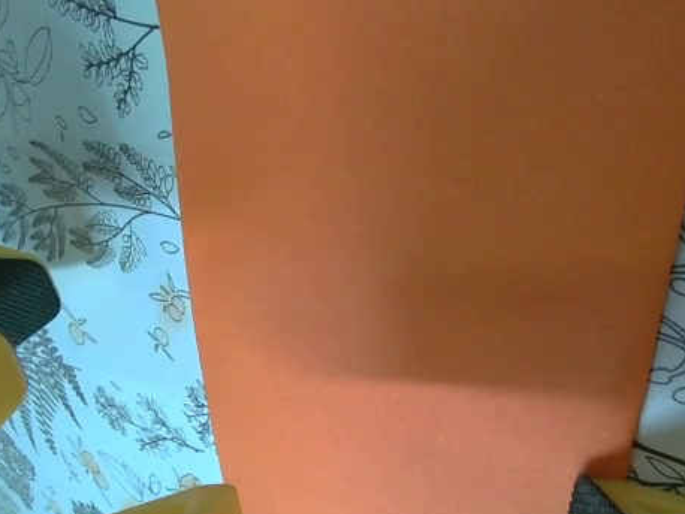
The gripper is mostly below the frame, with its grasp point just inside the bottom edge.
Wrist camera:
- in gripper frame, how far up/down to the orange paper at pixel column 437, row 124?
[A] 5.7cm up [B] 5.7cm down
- A
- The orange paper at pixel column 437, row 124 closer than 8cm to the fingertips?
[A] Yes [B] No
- A
